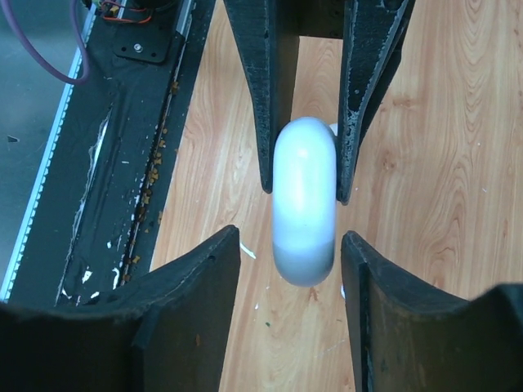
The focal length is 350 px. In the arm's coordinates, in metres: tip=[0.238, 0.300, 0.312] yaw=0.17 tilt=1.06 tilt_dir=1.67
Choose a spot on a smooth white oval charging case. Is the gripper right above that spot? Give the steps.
Smooth white oval charging case: pixel (303, 195)
Going straight down, the gripper lands at: (289, 236)
Offset right in the picture ≈ 0.003 m
Offset up in the picture ≈ 0.013 m
Picture right, in the arm's axes = (cos(yaw), sin(yaw)) = (cos(0.17), sin(0.17)) = (0.986, 0.169)
Picture up, in the arm's axes = (-sin(yaw), cos(yaw)) = (-0.169, 0.986)
Move = offset right * picture right + offset up * picture up = 0.003 * (0.986, 0.169) + 0.013 * (-0.169, 0.986) = (0.001, 0.013) m
New position = tip + move = (0.238, 0.300) + (0.001, 0.013) = (0.239, 0.313) m
Length of the move = sqrt(0.001^2 + 0.013^2) = 0.013 m
Lined up (within 0.02 m)? 0.013 < 0.02, so yes
